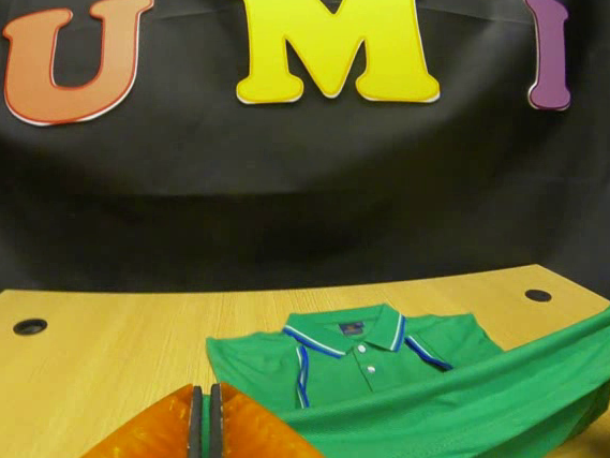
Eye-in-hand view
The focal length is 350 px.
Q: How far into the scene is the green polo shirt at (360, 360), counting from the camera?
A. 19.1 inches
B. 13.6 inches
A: B
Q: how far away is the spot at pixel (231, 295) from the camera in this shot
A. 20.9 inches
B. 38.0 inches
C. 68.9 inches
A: A
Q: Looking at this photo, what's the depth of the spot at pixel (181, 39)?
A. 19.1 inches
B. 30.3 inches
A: A
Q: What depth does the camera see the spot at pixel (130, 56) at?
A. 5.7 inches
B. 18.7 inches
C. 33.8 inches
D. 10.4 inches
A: B
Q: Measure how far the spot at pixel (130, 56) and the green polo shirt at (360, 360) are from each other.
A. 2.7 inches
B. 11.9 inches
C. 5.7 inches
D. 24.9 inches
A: D
